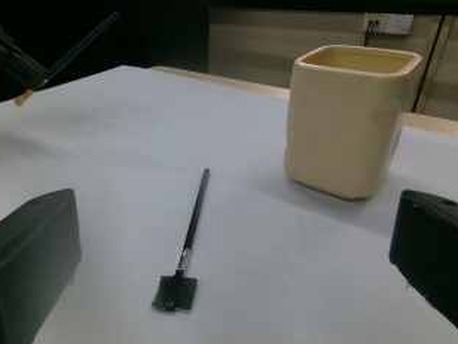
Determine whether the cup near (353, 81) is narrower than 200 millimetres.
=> Yes.
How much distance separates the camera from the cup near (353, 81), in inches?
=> 8.8 inches.
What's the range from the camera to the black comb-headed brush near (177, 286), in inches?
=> 8.3 inches.
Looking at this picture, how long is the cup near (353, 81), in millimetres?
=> 132 millimetres.
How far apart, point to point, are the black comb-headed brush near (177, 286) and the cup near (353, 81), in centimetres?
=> 18.5 centimetres.
